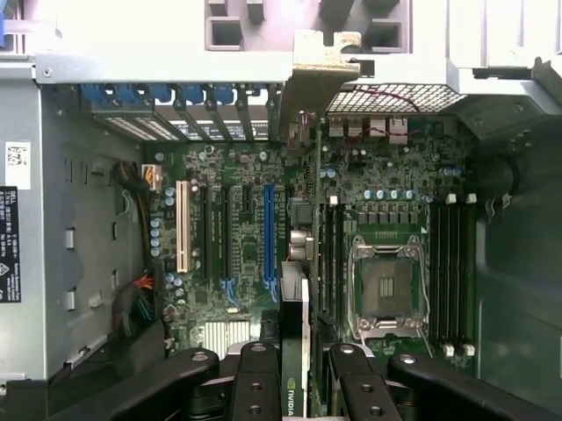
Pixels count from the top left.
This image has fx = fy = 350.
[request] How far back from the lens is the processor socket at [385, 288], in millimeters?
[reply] about 341 millimeters
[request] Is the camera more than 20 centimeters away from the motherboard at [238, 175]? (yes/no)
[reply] yes
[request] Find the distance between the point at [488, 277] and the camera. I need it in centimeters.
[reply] about 32.8 centimeters
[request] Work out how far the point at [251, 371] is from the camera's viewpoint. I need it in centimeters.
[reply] about 9.2 centimeters
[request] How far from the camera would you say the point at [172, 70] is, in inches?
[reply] about 7.3 inches
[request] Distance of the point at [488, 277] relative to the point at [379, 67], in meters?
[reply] about 0.246 meters
